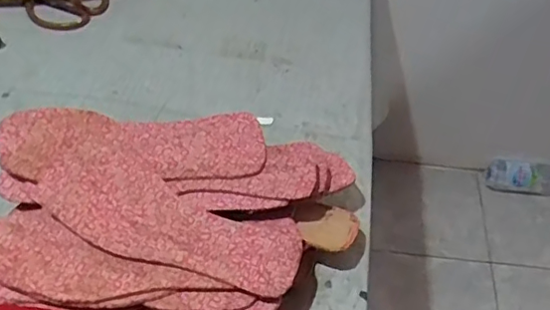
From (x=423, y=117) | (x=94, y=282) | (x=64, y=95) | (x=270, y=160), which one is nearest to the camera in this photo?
(x=94, y=282)

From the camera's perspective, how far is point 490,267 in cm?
142.6

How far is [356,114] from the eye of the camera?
0.71 metres

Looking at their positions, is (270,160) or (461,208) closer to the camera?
(270,160)

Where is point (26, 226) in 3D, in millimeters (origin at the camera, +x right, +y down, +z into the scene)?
(-217, 63, 516)

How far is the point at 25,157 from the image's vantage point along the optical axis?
0.53 meters

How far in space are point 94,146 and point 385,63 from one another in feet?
2.72

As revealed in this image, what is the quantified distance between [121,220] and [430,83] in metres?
0.96

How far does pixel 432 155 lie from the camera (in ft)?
5.09

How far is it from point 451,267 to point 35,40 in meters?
1.10

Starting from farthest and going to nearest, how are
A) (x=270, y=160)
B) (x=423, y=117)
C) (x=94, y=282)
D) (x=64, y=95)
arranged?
(x=423, y=117) > (x=64, y=95) > (x=270, y=160) > (x=94, y=282)

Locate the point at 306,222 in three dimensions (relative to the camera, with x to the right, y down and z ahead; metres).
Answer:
(0.031, 0.065, 0.552)

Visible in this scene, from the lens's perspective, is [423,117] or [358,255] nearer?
[358,255]

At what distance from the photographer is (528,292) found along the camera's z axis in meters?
1.41

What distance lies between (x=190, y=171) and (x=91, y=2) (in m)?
0.38

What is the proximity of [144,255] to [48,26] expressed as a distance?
0.41 metres

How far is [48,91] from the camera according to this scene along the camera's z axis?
705 millimetres

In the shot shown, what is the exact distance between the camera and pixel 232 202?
525 millimetres

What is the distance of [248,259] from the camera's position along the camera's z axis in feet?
1.63

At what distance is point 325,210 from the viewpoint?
1.859 feet

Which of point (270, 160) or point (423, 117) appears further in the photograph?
point (423, 117)

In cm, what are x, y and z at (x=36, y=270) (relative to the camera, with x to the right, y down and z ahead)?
(-20.0, 9.7, 49.3)

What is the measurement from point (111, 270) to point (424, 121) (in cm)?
109.5
